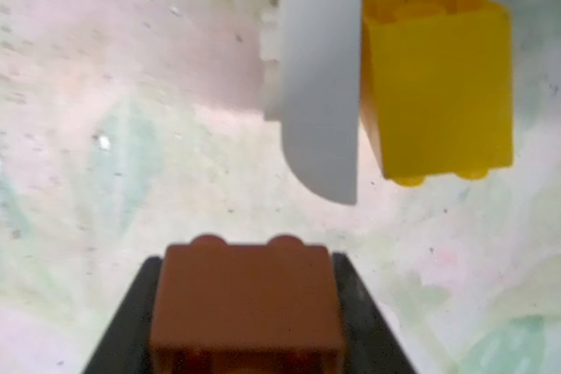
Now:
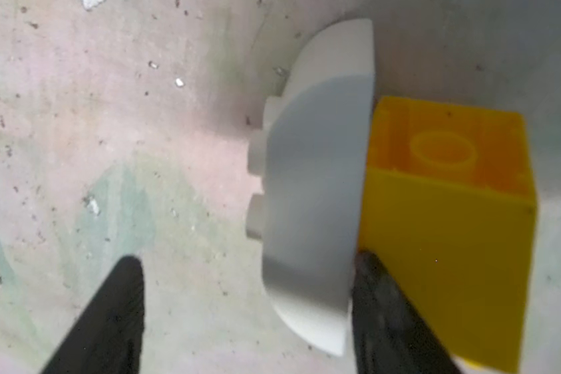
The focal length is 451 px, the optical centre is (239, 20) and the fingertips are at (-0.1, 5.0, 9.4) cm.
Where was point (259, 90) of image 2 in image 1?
[246, 8]
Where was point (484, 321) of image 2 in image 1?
[478, 129]
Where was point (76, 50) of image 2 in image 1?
out of view
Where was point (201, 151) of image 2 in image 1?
[199, 73]
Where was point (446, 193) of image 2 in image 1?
[433, 25]
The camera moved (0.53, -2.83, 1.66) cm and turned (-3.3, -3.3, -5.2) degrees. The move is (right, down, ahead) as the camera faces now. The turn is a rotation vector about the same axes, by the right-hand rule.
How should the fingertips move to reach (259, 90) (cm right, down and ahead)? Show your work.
In image 1: (246, 8)
Lens distortion: small
With the camera's turn undone = (246, 8) rotated by (3.3, 3.3, 5.2) degrees = (274, -16)
Disparity in y = -16 − 90 = -106 px
Pixels from centre = -16 − 20 = -36 px
Depth = (focal length × move down − pixels from centre × move ahead) / disparity = (451 × (-2.83) − (-36) × 1.66) / (-106) = (-1276.33 − (-59.76)) / (-106) = -1216.57 / (-106) = 11.5 cm
Right of the camera = (x − centre x) × depth / focal length = (259 − 239) × 11.5 / 451 = 0.5 cm
Down from the camera = (y − centre y) × depth / focal length = (90 − 20) × 11.5 / 451 = 1.8 cm
Offset = (right, down, depth) − fingertips = (0.5, 1.8, 11.5) − (-0.1, 5.0, 9.4) = (0.6, -3.2, 2.1) cm
If I closed now, would that point be between the fingertips? no
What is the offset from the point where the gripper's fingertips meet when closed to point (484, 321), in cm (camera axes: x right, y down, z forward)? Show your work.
In image 1: (478, 129)
Lens distortion: small
With the camera's turn undone = (478, 129) rotated by (3.3, 3.3, 5.2) degrees = (499, 128)
Disparity in y = 128 − 321 = -193 px
Pixels from centre = 128 − 20 = 108 px
Depth = (focal length × move down − pixels from centre × move ahead) / disparity = (451 × (-2.83) − 108 × 1.66) / (-193) = (-1276.33 − 179.28) / (-193) = -1455.61 / (-193) = 7.5 cm
Right of the camera ≈ 4.1 cm
Down from the camera ≈ 4.7 cm
Offset = (right, down, depth) − fingertips = (4.1, 4.7, 7.5) − (-0.1, 5.0, 9.4) = (4.2, -0.3, -1.9) cm
If I closed now, would that point be between the fingertips? maybe
